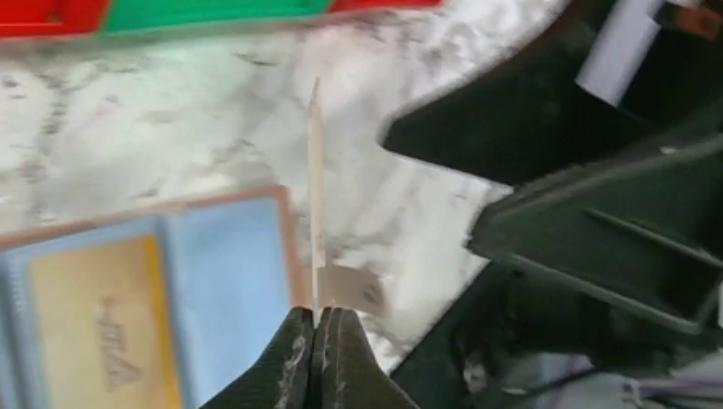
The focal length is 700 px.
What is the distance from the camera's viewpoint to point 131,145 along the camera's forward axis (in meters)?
0.26

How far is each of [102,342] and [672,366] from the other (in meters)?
0.36

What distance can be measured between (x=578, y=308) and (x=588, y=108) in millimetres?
234

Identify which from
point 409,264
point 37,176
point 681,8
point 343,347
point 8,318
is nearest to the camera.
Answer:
point 343,347

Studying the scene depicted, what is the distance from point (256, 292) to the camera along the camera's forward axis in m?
0.30

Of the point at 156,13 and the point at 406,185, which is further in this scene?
the point at 406,185

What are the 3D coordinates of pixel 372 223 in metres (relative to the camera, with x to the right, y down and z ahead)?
(0.006, 0.011, 0.398)

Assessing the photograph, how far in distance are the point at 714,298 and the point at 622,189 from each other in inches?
1.92

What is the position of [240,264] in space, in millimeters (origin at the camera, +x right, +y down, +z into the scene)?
(-51, 26, 292)

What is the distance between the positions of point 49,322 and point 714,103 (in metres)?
0.22

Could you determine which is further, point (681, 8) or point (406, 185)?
point (406, 185)

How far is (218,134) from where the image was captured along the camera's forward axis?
30.1cm

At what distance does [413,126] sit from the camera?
280mm

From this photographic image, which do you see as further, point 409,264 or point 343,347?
point 409,264

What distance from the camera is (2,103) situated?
22.3 centimetres

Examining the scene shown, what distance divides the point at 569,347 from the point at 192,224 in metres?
0.32

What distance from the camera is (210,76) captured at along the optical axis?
300 mm

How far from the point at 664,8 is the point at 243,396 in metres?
0.25

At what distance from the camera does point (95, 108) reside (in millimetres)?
252

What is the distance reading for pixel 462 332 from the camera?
0.47 m

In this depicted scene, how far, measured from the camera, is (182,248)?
26.8cm

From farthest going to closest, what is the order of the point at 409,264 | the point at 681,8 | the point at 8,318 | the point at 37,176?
the point at 409,264 → the point at 681,8 → the point at 37,176 → the point at 8,318

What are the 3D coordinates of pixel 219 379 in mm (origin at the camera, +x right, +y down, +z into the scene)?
(-58, 71, 280)
